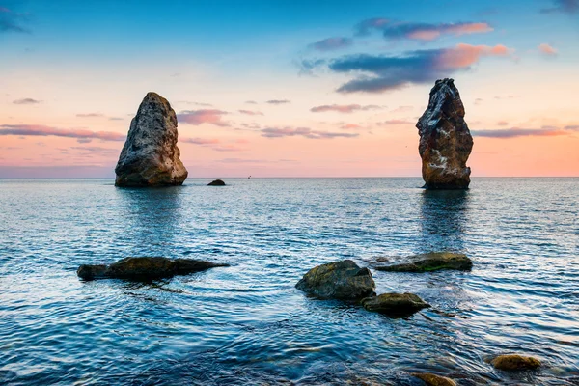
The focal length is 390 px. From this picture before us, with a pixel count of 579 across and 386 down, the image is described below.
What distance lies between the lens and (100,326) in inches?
555

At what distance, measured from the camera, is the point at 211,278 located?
848 inches

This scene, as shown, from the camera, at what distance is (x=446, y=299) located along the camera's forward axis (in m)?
17.4

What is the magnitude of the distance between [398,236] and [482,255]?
9516mm

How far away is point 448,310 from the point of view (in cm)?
1591

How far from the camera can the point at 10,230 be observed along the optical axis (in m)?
40.3

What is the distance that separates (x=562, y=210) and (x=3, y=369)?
71957mm

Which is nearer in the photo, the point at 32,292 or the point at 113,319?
the point at 113,319

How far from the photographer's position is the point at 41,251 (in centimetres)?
2889

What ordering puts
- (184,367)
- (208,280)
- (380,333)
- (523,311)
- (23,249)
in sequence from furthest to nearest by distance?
1. (23,249)
2. (208,280)
3. (523,311)
4. (380,333)
5. (184,367)

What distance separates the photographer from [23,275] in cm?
2158

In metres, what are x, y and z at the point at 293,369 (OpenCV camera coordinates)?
(0.12, 4.82, 10.77)

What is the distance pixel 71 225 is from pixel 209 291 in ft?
109

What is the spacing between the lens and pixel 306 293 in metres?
18.5

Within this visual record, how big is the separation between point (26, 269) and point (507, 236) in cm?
3780

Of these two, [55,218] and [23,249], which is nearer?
[23,249]

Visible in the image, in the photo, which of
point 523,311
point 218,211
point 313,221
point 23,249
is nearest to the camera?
point 523,311

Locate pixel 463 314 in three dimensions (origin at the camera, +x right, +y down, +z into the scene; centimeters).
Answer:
(682, 474, 1541)

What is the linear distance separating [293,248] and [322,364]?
65.7ft

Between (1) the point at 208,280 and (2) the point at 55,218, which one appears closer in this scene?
(1) the point at 208,280

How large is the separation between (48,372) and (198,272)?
12.4 meters

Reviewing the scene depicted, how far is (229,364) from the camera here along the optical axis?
11023 mm

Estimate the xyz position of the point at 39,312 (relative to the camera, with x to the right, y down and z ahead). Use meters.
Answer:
(-9.94, 4.73, 15.62)
